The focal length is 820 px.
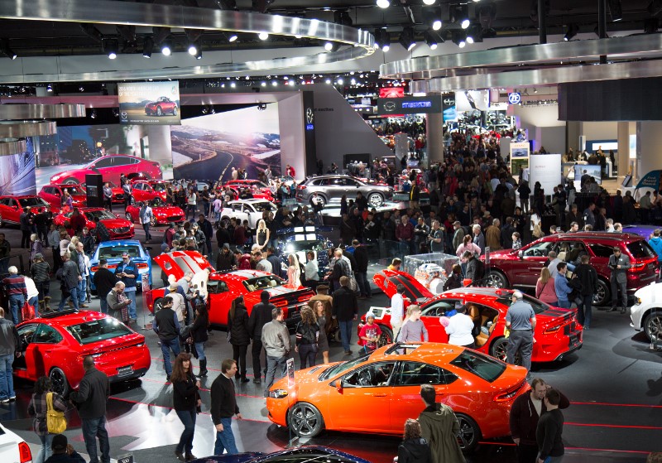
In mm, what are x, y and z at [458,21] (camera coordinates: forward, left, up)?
(20641, -3211, 5314)

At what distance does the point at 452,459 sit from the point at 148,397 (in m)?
6.17

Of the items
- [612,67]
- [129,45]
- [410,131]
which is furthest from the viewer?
[410,131]

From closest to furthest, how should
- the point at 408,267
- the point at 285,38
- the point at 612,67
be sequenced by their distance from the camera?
1. the point at 612,67
2. the point at 408,267
3. the point at 285,38

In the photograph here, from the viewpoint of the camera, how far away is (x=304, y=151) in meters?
43.9

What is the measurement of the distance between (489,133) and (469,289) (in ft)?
172

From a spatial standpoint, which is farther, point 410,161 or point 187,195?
point 410,161

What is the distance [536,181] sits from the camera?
27984mm

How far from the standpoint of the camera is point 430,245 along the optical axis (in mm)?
20562

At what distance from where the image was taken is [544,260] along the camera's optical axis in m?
17.9

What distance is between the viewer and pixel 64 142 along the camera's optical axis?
42.8 metres

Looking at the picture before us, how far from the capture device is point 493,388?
9.88m

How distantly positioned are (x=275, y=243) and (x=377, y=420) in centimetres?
1161

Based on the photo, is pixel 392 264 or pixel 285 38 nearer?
pixel 392 264

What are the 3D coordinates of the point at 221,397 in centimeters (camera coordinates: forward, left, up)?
(946, 127, -192)

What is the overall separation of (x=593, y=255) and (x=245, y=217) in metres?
14.5

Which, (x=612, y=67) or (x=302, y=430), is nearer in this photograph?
(x=302, y=430)

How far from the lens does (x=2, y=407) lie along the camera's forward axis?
12719mm

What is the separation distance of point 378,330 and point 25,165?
101 ft

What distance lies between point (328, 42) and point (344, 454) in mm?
16117

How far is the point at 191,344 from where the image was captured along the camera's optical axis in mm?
14922

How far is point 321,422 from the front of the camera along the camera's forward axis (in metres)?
10.6

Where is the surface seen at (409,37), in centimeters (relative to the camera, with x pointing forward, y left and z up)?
(2458, -235, 583)
